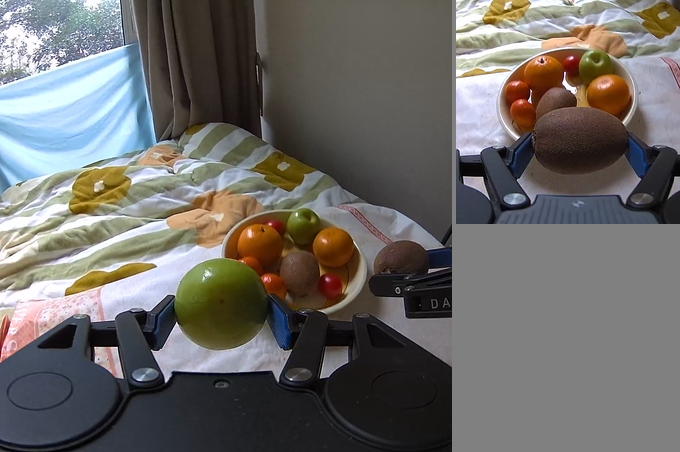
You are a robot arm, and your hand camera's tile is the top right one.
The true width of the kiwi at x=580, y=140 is six centimetres.
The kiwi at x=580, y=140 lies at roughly twelve centimetres from the camera.
